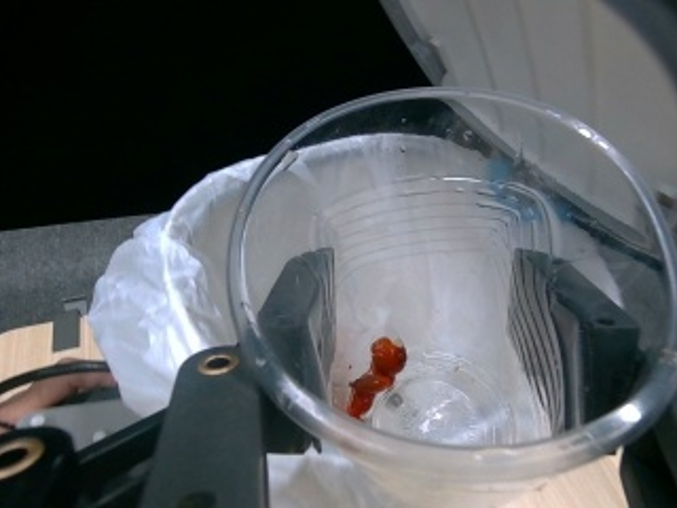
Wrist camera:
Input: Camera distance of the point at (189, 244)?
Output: 21.8 cm
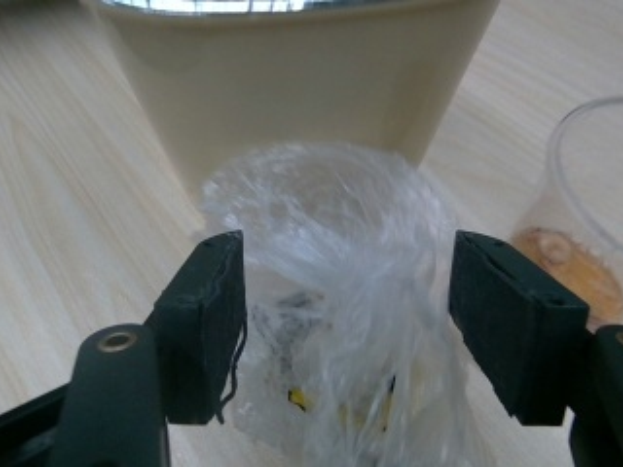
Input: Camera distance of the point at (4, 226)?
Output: 21.9 cm
